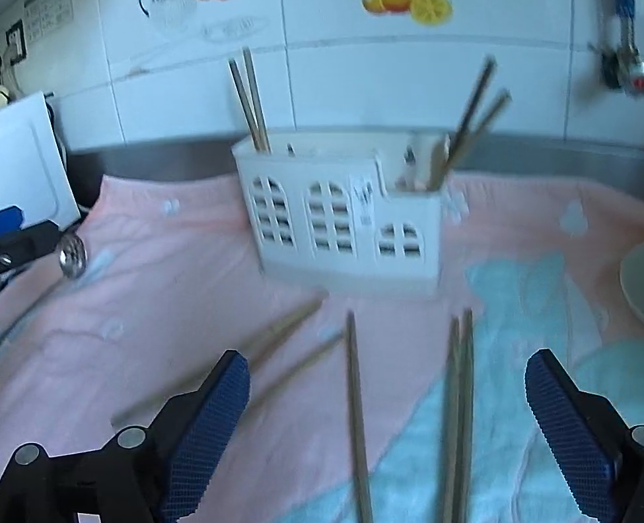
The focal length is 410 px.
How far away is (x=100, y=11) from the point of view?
1.601ft

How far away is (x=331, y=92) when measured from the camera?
45.9cm

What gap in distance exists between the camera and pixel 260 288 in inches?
16.69

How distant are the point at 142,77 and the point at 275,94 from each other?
0.771 ft

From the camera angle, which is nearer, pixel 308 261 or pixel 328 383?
pixel 328 383

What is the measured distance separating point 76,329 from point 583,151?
60.1 centimetres

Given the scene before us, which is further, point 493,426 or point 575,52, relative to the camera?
point 575,52

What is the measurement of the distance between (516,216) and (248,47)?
38.9 cm

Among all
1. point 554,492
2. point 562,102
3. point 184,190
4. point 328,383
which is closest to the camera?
point 554,492

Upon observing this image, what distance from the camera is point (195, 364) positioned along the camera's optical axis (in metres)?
0.344

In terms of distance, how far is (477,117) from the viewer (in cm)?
41.4

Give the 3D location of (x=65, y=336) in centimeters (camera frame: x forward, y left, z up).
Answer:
(39.3, 29.8, -8.6)

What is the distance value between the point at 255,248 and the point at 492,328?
0.290 meters

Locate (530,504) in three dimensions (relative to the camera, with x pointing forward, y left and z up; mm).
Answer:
(195, -122, -154)

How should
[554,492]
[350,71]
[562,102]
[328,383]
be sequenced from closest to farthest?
1. [554,492]
2. [328,383]
3. [562,102]
4. [350,71]

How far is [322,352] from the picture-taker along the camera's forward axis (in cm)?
33.8

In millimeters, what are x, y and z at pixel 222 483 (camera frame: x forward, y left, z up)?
(246, 73, -152)

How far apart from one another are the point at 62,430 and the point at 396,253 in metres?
0.351

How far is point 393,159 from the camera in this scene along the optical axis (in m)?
0.367

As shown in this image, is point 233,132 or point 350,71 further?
point 233,132

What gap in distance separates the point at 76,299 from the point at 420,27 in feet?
1.703

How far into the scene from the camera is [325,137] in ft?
1.269

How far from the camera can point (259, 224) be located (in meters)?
0.403
